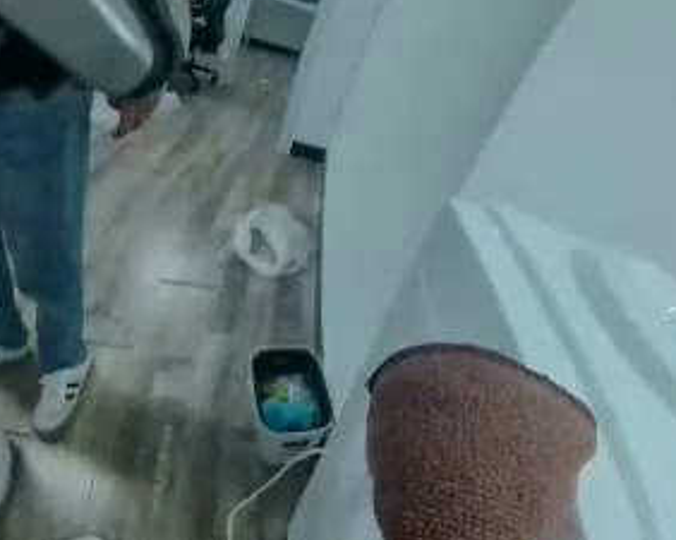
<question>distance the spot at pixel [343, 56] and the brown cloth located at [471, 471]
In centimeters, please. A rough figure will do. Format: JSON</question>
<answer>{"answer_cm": 227}</answer>
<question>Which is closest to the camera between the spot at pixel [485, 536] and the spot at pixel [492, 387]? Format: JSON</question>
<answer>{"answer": "spot at pixel [485, 536]"}</answer>
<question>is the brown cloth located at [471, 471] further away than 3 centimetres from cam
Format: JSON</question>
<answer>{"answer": true}</answer>
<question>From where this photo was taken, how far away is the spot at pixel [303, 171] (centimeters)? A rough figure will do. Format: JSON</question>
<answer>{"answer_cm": 221}</answer>
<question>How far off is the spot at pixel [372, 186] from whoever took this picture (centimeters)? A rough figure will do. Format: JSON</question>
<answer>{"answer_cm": 88}</answer>
